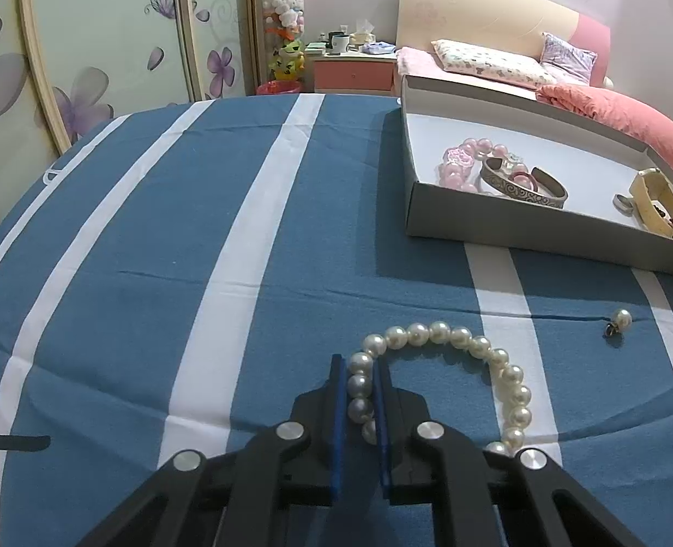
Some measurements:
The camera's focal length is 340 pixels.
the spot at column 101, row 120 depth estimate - 72 centimeters
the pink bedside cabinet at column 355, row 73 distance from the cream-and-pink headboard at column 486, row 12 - 93 centimeters
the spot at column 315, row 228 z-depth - 18 centimeters
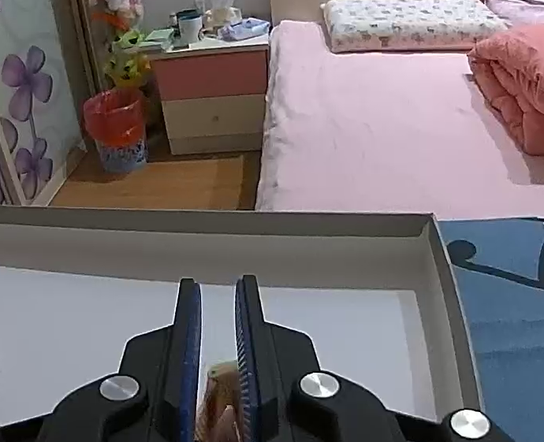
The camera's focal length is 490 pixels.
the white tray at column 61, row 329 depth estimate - 25 centimeters
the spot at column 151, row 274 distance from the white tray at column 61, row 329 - 6 centimeters
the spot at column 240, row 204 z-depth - 169 centimeters
